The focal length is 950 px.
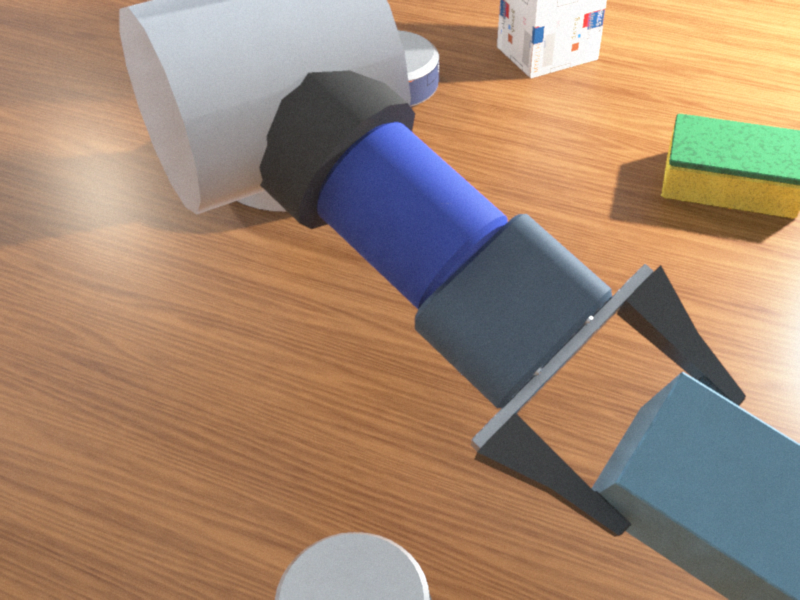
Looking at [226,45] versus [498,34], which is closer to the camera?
[226,45]

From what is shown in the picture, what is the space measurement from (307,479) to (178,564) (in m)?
0.087

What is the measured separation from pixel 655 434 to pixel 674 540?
0.053 m

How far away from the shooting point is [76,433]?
0.589 m

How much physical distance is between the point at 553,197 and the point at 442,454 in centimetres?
26.2

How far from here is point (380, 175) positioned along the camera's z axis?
440mm

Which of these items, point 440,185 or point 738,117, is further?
point 738,117

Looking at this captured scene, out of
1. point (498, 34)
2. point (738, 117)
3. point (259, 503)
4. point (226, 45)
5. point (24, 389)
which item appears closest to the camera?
point (226, 45)

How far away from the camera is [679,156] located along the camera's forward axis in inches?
28.22

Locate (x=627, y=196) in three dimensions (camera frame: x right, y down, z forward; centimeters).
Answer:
(17.9, -8.1, 74.3)

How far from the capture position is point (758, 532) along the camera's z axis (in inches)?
14.97

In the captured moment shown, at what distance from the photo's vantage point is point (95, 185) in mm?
766

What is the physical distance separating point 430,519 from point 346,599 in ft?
0.581

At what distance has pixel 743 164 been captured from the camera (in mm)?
708

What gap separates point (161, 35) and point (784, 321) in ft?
1.474

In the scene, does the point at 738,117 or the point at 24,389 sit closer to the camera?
the point at 24,389

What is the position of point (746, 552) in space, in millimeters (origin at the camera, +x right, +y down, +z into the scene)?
(138, 101, 378)

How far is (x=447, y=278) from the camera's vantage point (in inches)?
17.31

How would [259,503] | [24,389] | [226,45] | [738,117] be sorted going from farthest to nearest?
[738,117]
[24,389]
[259,503]
[226,45]

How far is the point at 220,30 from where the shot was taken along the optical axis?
0.436 m

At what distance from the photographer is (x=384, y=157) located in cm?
44.3

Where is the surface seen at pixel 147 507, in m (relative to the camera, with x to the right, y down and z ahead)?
(-0.147, 0.120, 0.550)

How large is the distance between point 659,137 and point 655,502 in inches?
18.99
